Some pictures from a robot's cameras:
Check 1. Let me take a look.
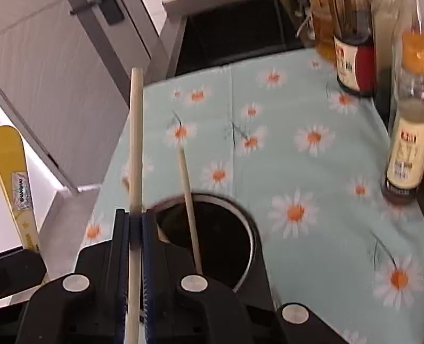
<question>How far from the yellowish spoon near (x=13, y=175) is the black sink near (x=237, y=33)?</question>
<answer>About 100.7 centimetres</answer>
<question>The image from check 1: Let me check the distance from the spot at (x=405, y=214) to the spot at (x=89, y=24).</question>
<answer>About 119.4 centimetres</answer>
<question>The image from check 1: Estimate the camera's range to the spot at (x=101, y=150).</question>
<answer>About 161.6 centimetres</answer>
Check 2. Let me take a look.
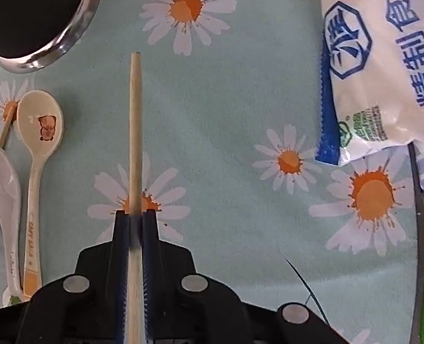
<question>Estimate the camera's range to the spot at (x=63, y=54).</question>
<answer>About 20.9 centimetres</answer>
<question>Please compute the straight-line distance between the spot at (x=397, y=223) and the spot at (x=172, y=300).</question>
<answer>About 14.2 centimetres</answer>
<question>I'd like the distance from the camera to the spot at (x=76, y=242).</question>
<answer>About 19.7 centimetres</answer>
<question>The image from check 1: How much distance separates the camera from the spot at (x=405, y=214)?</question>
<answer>About 34.4 centimetres</answer>
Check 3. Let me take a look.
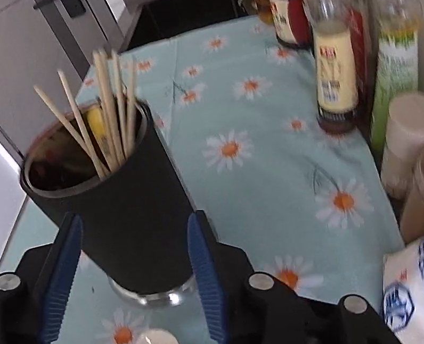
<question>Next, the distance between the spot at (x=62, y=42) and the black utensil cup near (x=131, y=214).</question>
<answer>About 122.9 centimetres</answer>
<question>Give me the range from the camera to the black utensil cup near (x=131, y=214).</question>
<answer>About 20.6 centimetres</answer>
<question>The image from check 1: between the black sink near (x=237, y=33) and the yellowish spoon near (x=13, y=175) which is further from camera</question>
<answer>The black sink</answer>
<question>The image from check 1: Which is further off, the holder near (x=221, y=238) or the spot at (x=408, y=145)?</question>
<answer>The spot at (x=408, y=145)</answer>
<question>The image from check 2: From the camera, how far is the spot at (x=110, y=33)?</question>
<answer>About 20.3 centimetres</answer>
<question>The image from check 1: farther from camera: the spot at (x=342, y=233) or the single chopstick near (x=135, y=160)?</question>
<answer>The spot at (x=342, y=233)</answer>
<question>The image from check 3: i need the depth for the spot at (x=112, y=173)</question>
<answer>About 18.3 centimetres</answer>
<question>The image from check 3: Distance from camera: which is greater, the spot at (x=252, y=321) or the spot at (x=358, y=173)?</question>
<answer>The spot at (x=358, y=173)</answer>
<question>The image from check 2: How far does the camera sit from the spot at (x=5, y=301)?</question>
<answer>About 20.2 centimetres</answer>
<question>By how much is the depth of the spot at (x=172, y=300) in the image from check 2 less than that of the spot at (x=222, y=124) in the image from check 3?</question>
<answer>36.2 centimetres</answer>
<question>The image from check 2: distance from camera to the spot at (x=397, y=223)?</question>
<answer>About 16.2 centimetres</answer>
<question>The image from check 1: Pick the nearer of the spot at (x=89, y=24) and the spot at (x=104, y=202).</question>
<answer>The spot at (x=104, y=202)</answer>
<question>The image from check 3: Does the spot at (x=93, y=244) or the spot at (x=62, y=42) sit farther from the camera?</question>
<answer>The spot at (x=62, y=42)</answer>
